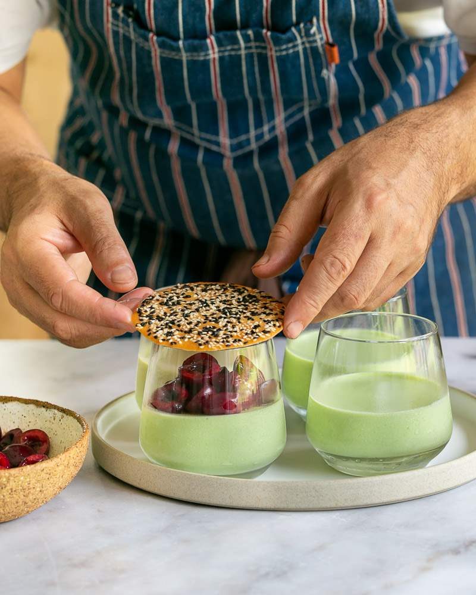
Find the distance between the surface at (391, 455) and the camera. Approximately 726 millimetres.
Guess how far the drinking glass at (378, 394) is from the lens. Maybe 727 millimetres.
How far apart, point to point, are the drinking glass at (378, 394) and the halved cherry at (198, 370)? Estimated: 108 millimetres.
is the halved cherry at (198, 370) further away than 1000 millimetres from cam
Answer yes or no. no
